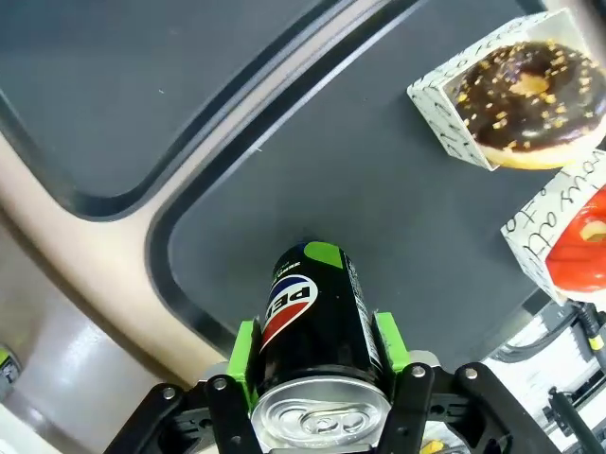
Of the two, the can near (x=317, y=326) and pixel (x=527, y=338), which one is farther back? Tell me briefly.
Between the can near (x=317, y=326) and pixel (x=527, y=338), the object deeper in the scene is pixel (x=527, y=338).

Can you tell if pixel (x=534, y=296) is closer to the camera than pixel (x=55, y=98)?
No

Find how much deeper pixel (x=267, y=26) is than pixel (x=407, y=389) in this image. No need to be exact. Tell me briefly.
The front-to-back separation from pixel (x=407, y=389) back to pixel (x=267, y=26) is 9 centimeters.

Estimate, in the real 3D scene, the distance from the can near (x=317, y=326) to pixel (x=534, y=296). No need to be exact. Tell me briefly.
The segment joining the can near (x=317, y=326) and pixel (x=534, y=296) has a length of 24 centimeters.

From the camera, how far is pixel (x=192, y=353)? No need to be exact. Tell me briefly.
The camera sees pixel (x=192, y=353) at a depth of 26 centimeters.

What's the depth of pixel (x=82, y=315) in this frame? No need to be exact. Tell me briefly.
Pixel (x=82, y=315) sits 24 centimeters from the camera.

